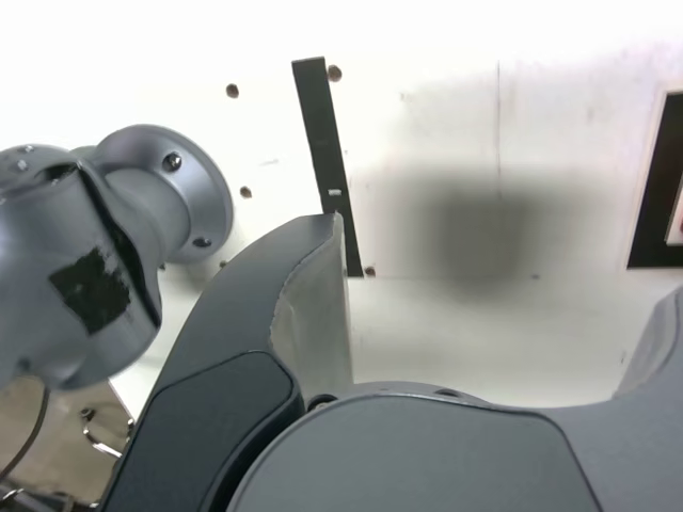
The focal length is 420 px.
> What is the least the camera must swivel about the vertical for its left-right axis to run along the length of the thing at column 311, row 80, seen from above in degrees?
80
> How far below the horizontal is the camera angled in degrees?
55
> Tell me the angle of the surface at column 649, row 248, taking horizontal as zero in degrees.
0
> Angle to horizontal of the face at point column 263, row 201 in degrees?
0
